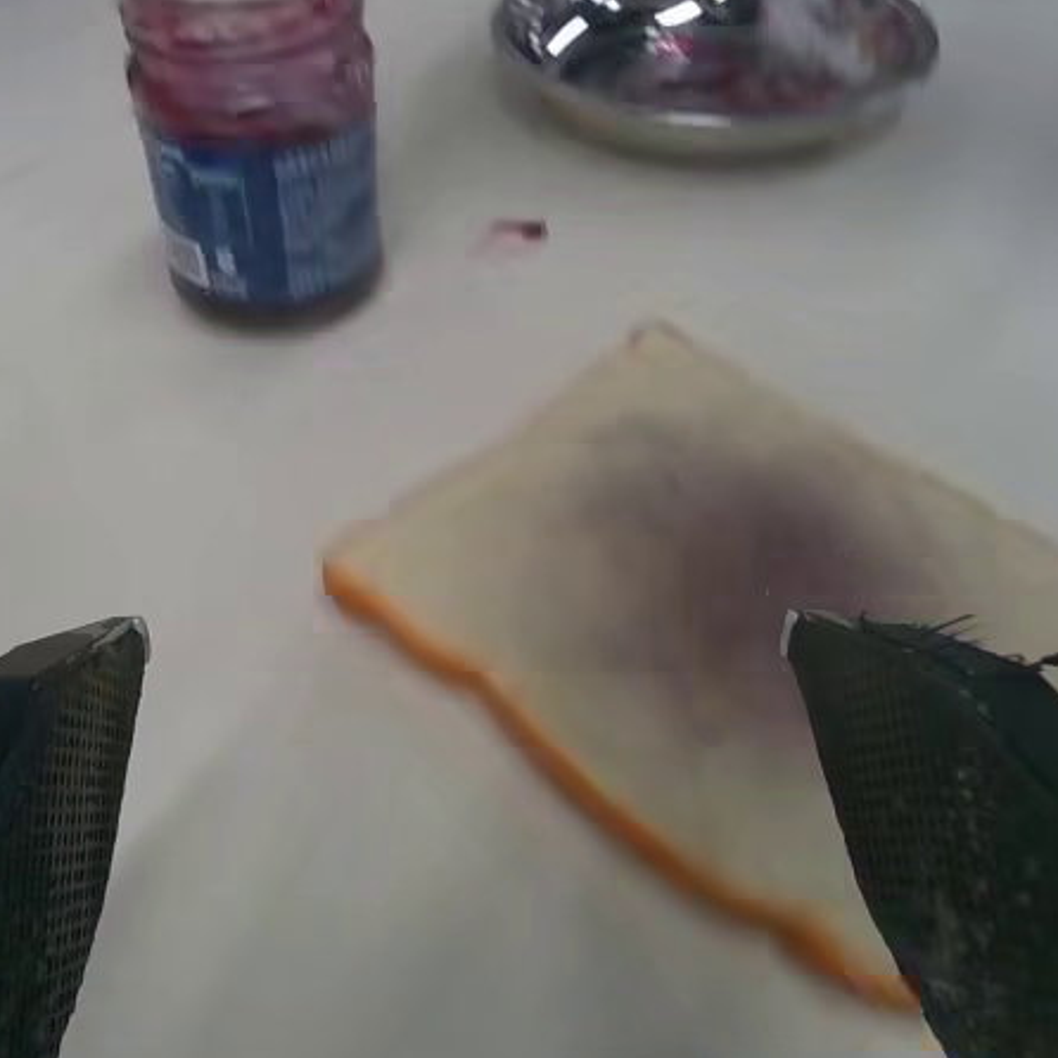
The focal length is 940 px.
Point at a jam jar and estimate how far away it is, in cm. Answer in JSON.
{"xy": [250, 77], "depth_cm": 19.2}
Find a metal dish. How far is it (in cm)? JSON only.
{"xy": [682, 72], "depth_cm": 32.3}
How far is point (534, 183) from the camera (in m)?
0.290
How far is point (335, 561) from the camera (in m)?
0.179
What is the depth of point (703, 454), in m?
0.195
